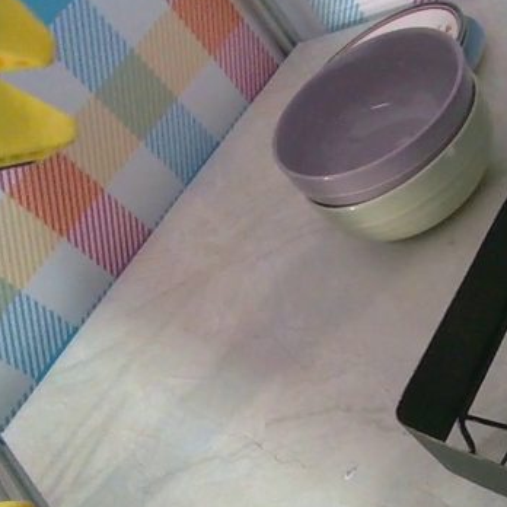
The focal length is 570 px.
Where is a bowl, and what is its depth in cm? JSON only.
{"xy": [379, 111], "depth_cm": 47.1}
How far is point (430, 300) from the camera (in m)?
0.407
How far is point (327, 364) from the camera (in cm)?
43.2
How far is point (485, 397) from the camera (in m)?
0.336
